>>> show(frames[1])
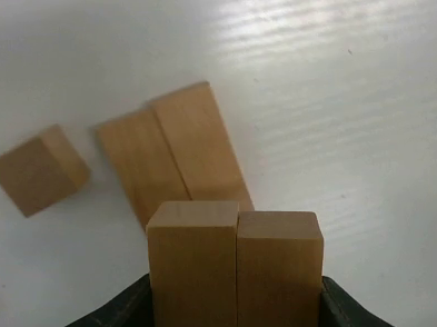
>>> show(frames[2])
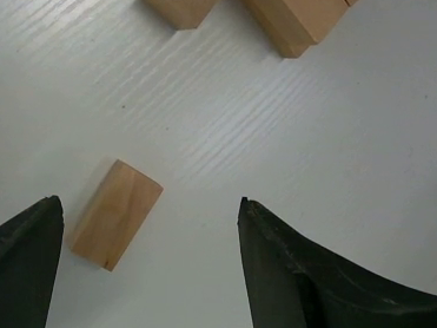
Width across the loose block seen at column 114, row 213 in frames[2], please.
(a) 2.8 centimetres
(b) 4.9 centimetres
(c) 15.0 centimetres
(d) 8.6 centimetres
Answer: a
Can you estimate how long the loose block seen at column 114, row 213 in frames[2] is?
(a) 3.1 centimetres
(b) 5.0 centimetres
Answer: b
